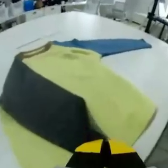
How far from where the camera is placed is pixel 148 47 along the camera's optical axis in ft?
1.443

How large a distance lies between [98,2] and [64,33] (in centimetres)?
217.9

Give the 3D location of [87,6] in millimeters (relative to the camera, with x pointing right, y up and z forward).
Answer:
(-4, 1709, 2064)

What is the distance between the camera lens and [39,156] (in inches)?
5.58

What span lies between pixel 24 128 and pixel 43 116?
4.4cm

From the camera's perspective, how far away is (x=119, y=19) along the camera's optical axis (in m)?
3.048

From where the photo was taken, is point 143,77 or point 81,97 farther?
point 143,77

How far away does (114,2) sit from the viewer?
319.8cm

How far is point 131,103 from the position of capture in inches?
8.48

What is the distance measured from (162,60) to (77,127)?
1.362 ft

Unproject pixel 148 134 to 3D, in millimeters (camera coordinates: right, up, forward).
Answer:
(116, -93, 167)

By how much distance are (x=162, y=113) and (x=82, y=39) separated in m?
0.401

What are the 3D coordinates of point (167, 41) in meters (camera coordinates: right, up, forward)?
(1.612, 0.924, 1.689)

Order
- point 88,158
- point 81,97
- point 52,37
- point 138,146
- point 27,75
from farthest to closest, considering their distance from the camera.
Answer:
point 52,37 > point 27,75 > point 81,97 > point 138,146 > point 88,158

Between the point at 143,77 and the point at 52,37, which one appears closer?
the point at 143,77

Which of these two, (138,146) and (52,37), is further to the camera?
(52,37)

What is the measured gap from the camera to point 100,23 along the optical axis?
2.213 ft

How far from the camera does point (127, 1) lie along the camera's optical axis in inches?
144.48

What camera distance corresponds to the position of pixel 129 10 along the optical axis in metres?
3.838

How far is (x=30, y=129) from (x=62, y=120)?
0.065 meters

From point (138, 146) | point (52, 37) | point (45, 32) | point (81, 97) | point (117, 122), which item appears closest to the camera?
point (138, 146)

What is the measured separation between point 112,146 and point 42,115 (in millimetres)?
153

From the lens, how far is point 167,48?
0.474m
